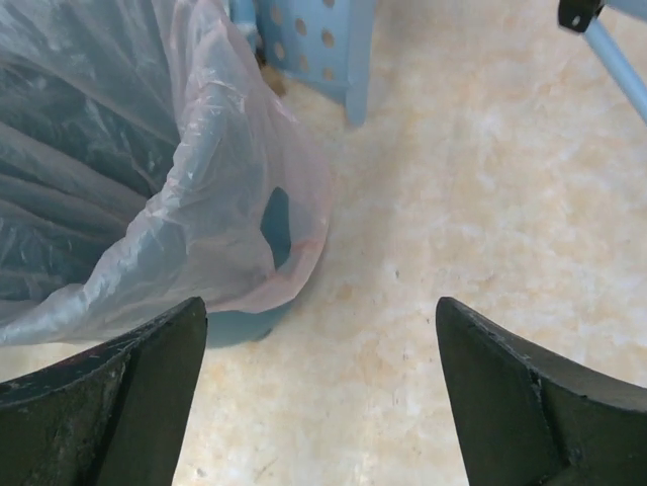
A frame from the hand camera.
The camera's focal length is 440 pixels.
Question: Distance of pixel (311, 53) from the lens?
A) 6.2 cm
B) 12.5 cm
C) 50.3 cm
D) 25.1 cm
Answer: C)

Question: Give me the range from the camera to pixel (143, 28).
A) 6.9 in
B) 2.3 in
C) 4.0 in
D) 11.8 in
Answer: D)

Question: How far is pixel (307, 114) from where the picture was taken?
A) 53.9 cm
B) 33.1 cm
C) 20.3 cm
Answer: A)

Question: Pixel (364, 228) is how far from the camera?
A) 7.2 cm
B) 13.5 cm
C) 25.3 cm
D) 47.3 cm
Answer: D)

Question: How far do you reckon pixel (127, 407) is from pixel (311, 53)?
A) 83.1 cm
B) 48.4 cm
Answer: B)

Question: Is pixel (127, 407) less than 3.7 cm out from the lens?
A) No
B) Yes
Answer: A)

